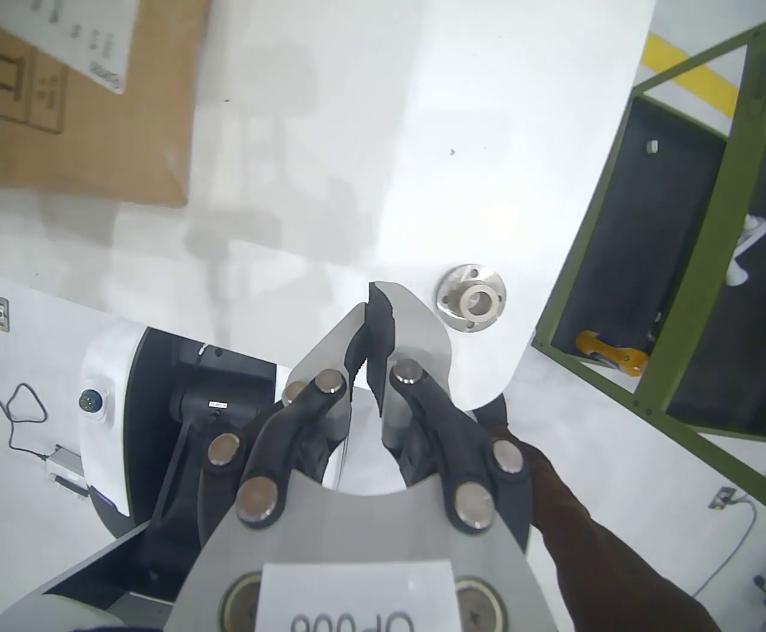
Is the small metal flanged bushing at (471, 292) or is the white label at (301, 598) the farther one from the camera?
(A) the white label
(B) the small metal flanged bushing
B
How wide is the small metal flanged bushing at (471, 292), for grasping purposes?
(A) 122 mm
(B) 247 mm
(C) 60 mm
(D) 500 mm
C
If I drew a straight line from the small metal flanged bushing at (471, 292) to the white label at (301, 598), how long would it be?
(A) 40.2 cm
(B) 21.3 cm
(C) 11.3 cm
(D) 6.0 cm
B
